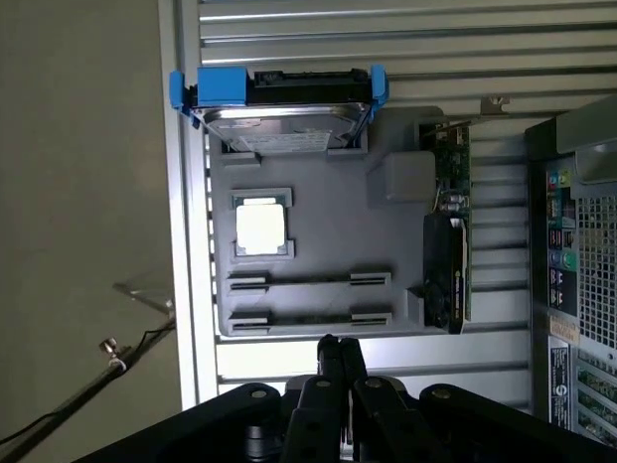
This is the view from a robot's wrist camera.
What distance is the processor chip near x=261, y=227 from the camera at? [centimeters] Round it. Answer: 35 centimeters
Tell me the depth offset from the spot at x=436, y=452 to the spot at x=114, y=160. [centimeters] Round it. Answer: 115 centimeters
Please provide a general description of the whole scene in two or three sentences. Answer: A grey tray holding computer components, including a hard drive with blue fittings, a square processor chip, two thin upright modules and a circuit card, rests on a ribbed metal surface. Part of a computer case with ports and a perforated panel is visible on the right. A plain floor and a thin pole with a cable can be seen on the left.
Is the grey holder tray near x=329, y=231 nearer to the camera than the spot near x=452, y=223, or the other way round? Answer: the spot near x=452, y=223
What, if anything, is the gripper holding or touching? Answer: The gripper does not appear to be holding or touching anything.
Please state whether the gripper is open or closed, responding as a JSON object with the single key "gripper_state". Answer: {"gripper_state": "closed"}
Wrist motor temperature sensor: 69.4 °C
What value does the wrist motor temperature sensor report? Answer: 69.4 °C
